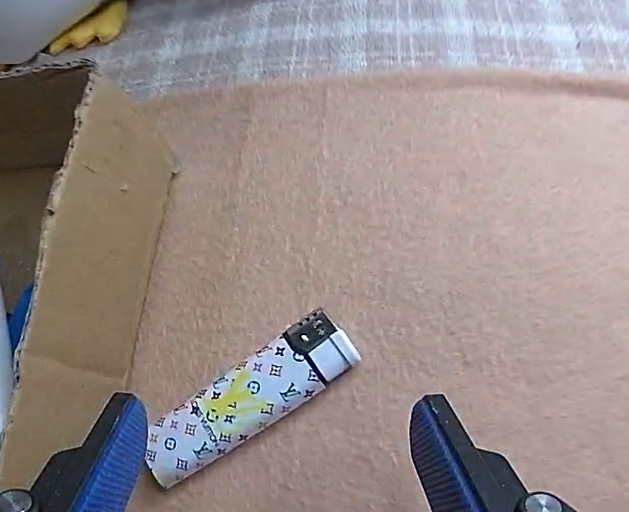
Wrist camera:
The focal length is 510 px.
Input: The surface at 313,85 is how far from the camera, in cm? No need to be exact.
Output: 21 centimetres
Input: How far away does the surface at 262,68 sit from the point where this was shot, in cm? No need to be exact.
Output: 23 centimetres
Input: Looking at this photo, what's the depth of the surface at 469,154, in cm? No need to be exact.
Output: 19 centimetres
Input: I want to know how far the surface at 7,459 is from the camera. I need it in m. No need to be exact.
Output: 0.11 metres
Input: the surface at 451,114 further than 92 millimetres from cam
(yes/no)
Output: Yes
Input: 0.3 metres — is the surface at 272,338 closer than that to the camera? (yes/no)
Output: Yes
